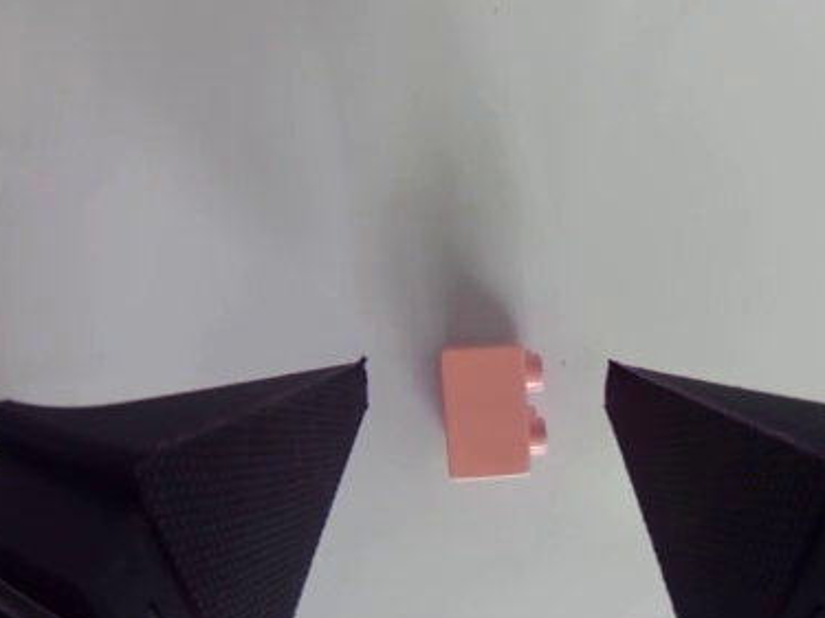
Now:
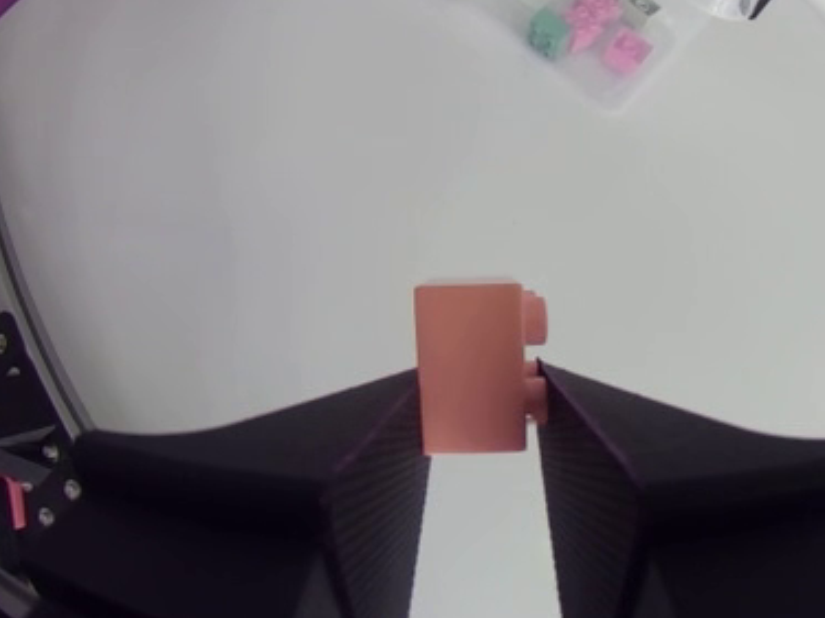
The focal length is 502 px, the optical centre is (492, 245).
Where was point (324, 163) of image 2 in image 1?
out of view
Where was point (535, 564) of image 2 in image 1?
out of view
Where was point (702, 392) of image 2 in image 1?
out of view
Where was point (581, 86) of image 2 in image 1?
out of view
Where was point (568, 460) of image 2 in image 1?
on the gripper
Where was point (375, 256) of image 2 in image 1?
[215, 87]
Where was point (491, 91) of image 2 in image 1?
out of view
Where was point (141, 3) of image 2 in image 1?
out of view
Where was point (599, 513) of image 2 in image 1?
on the gripper
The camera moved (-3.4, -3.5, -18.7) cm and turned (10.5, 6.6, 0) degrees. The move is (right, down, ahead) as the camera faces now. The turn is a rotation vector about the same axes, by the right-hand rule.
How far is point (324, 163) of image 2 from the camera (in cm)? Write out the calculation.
Same point in image 1: out of view, so can't triangulate
Depth by eye ≈ 34.6 cm
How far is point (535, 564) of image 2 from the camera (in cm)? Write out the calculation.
Same point in image 1: out of view, so can't triangulate
Depth by eye ≈ 28.3 cm
